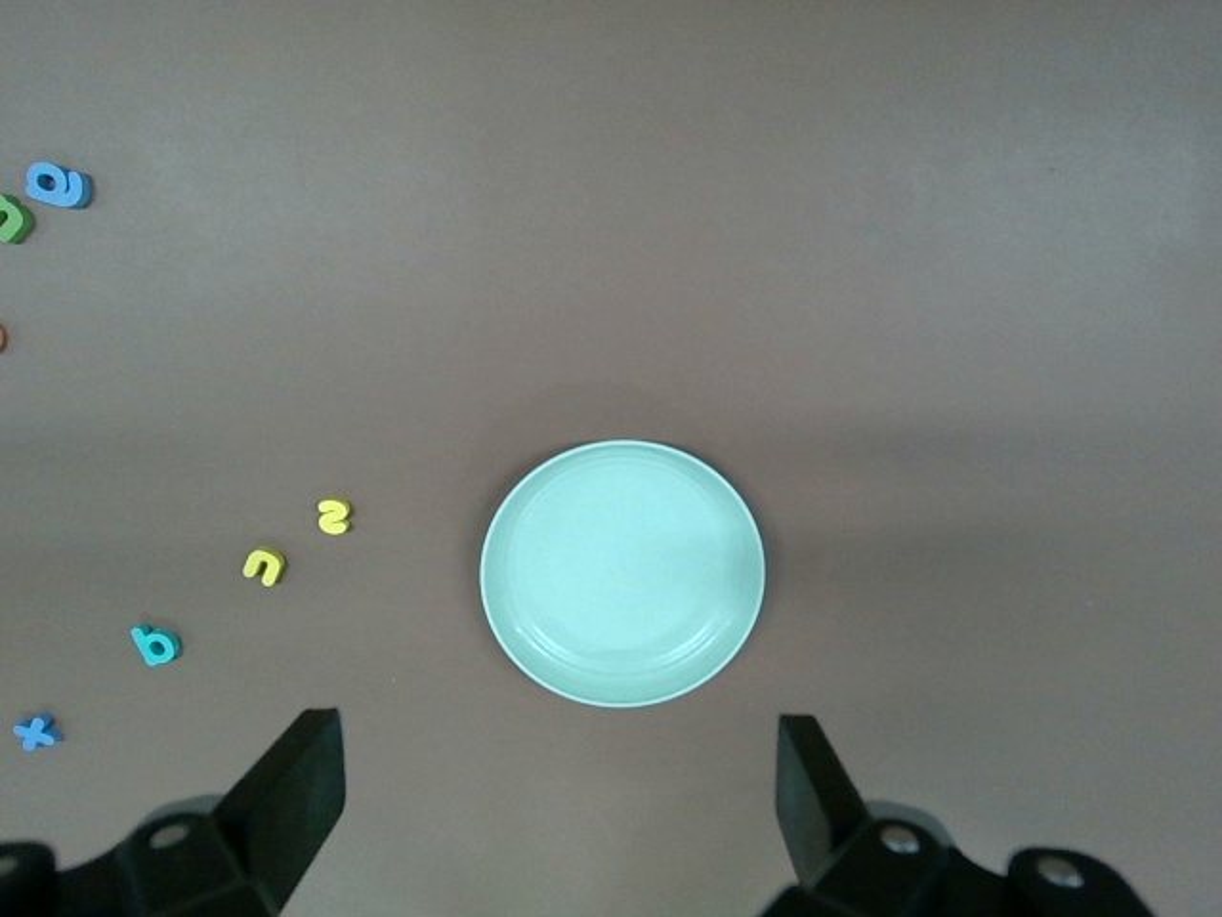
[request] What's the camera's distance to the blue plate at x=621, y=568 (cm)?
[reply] 53.3 cm.
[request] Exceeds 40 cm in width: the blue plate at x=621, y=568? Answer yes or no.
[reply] No.
